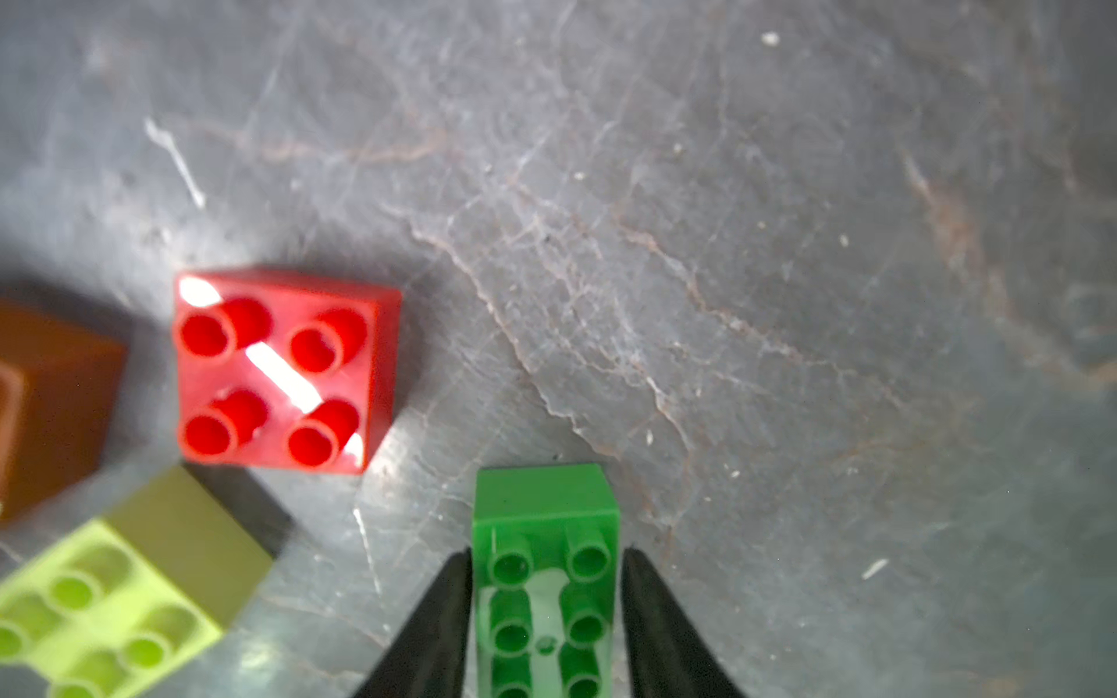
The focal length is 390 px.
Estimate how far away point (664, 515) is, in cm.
10.8
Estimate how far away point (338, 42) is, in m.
0.074
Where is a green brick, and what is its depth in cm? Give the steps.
Position in the image: (544, 512)
Edges: (474, 580), (615, 580)
Apparent span = 615 - 474 = 141 px
Actual span: about 3.1 cm
Depth = focal length * actual span / apparent span = 390 * 3.1 / 141 = 8.6 cm
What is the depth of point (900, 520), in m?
0.119
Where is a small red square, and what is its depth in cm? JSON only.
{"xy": [284, 340], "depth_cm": 6.4}
